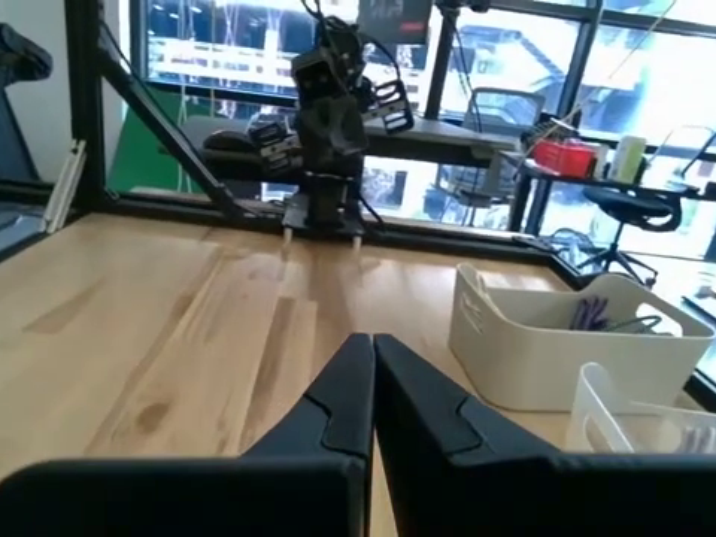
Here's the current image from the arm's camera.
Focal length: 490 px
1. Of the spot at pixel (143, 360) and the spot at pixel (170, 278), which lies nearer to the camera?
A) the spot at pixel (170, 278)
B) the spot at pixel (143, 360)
B)
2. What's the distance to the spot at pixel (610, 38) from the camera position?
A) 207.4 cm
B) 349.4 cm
B)
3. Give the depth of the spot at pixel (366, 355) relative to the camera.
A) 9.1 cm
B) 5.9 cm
A)
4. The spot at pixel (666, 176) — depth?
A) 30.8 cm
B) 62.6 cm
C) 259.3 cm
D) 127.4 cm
C)
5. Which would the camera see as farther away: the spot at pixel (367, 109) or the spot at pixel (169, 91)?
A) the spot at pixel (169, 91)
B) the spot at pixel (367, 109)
A)
